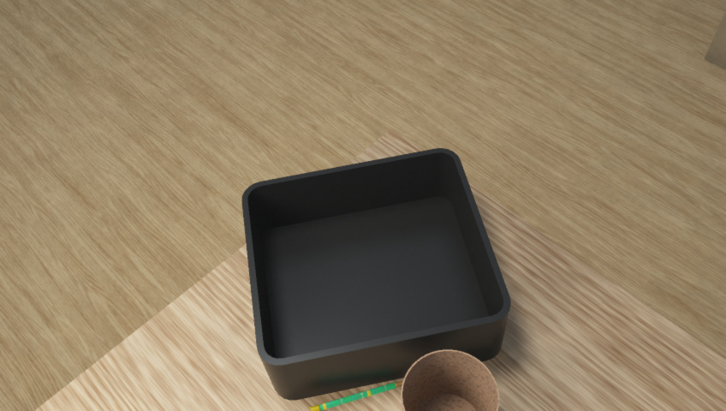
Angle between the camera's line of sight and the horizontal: 53°
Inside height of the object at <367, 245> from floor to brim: 10 centimeters
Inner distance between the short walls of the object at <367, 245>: 27 centimeters
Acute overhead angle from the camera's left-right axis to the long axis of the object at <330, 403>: 16°
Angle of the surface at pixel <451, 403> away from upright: 90°
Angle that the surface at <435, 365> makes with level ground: 86°
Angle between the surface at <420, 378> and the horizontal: 85°
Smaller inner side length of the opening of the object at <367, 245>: 24 centimeters
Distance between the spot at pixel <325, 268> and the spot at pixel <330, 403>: 18 centimeters
